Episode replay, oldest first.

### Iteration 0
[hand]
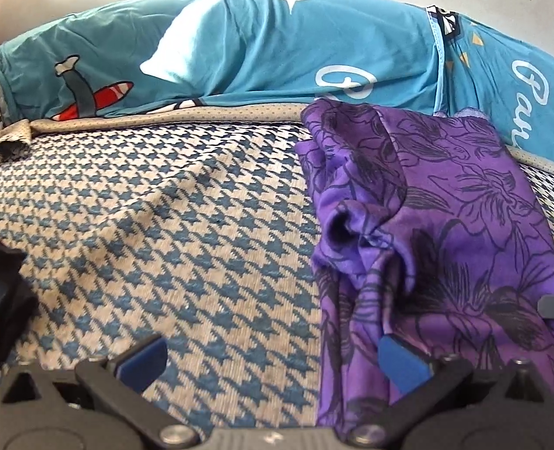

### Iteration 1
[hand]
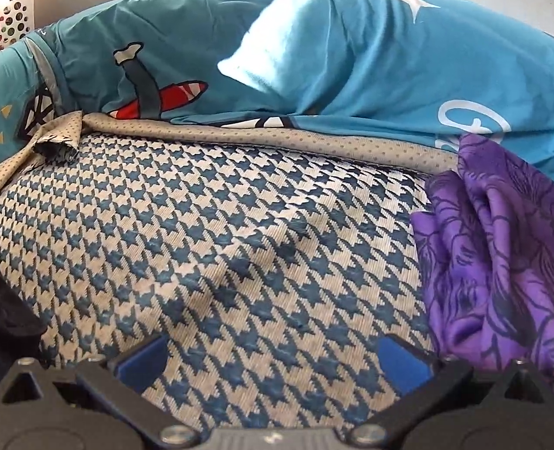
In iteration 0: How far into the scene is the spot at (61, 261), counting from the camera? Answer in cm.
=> 21.8
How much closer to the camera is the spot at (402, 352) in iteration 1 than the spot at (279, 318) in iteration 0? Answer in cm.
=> 9.5
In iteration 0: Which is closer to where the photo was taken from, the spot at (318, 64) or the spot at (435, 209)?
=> spot at (435, 209)
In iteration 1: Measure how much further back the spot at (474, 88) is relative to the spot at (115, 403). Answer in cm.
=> 19.3
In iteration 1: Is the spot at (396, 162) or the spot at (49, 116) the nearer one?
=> spot at (396, 162)
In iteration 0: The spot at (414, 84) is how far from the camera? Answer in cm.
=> 37.4
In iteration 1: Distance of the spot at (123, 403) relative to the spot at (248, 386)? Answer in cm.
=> 10.9
